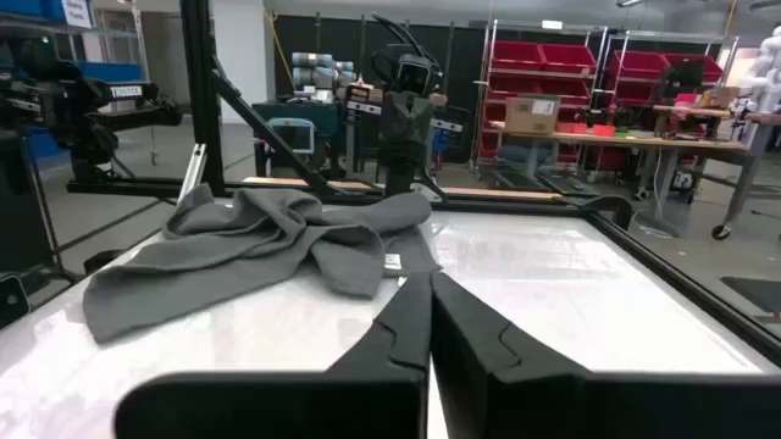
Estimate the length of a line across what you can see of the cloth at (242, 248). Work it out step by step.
Physical size ≈ 43.6 cm
Opposite edges: (96, 273), (425, 218)
Size in the image = √((425 − 96)² + (273 − 218)²) = 334 px
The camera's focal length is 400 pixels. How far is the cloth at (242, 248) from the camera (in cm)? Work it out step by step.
Depth = focal length × physical size / size in the image = 400 × 43.6 / 334 = 52.2 cm
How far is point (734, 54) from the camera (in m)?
3.72
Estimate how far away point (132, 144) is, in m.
4.61
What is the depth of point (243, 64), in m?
4.78
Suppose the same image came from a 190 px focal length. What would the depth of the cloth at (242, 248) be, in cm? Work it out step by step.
Depth = focal length × physical size / size in the image = 190 × 43.6 / 334 = 24.8 cm
